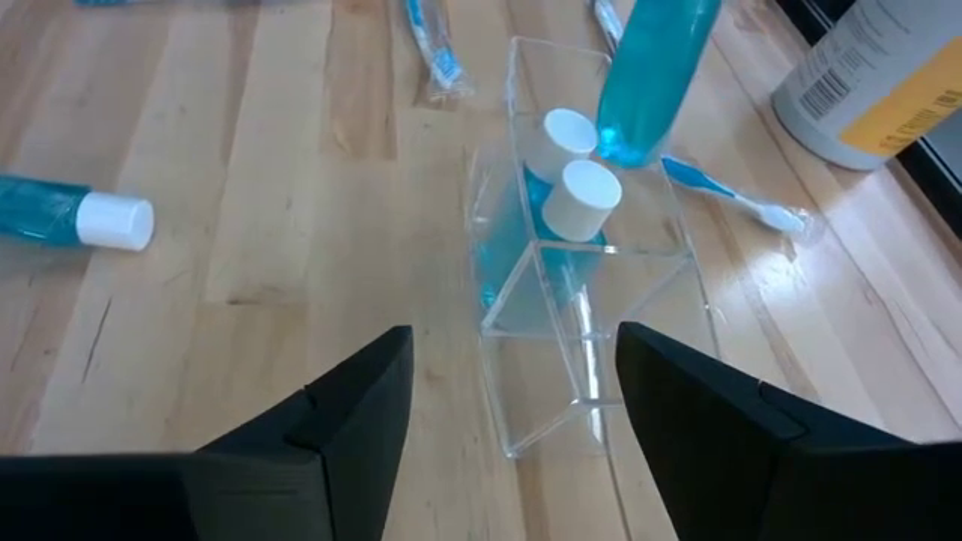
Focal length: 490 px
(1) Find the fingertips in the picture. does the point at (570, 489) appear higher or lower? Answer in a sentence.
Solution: In the picture, the point at (570, 489) appears lower than the fingertips.
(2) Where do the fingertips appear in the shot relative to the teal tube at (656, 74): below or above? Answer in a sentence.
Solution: In the shot, the fingertips are below the teal tube at (656, 74).
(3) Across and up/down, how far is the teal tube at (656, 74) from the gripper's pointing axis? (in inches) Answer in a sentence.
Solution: It's 2.0 in to the right and 2.3 in up.
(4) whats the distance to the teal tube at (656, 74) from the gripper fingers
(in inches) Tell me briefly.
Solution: Approximately 4.5 in.
